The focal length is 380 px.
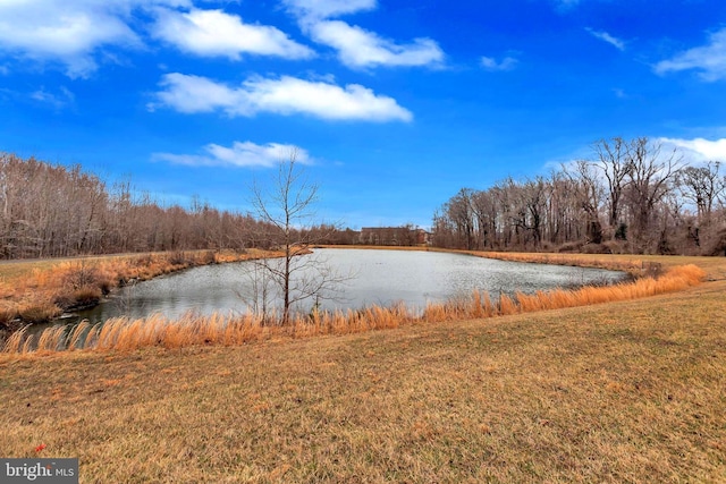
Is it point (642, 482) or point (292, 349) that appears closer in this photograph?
point (642, 482)

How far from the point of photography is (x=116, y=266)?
23.3 m

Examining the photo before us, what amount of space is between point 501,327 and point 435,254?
4861cm

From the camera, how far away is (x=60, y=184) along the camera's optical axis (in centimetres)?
3534

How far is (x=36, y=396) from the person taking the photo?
4395 mm

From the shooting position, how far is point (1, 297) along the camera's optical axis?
41.8 feet

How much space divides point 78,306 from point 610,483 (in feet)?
56.3

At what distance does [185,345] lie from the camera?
291 inches

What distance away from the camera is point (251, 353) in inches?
254

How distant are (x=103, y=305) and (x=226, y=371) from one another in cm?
1298

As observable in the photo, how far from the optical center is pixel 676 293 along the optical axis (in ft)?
40.3

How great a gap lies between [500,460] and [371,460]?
36.3 inches

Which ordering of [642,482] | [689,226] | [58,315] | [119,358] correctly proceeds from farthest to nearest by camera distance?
[689,226] > [58,315] > [119,358] > [642,482]

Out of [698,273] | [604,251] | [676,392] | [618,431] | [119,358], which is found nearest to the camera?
[618,431]

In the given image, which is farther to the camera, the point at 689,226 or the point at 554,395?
the point at 689,226

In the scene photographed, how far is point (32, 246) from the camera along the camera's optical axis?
2912cm

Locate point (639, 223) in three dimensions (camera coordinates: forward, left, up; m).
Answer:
(44.41, -32.40, 2.13)

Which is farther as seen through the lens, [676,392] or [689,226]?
[689,226]

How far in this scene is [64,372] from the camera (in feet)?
17.7

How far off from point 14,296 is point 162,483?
599 inches

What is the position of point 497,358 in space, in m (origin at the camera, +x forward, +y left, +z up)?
(5.15, -1.83, -1.59)

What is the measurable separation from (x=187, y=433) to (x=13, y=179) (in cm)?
3989

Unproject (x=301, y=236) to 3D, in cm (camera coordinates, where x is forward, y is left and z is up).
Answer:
(1093, 178, 16)
